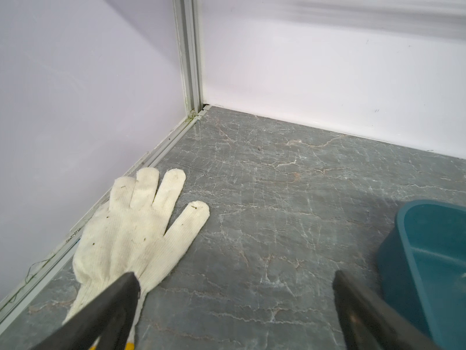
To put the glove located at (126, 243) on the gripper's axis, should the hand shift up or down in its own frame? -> Down.
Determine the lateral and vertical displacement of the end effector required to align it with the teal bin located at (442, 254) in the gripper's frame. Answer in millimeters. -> 240 mm right, 89 mm down.
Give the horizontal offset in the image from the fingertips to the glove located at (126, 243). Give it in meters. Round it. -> 0.12 m left.
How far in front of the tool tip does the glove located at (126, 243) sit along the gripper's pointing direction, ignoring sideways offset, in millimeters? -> 104 mm.
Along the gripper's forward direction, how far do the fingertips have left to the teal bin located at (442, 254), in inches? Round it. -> 4 in.
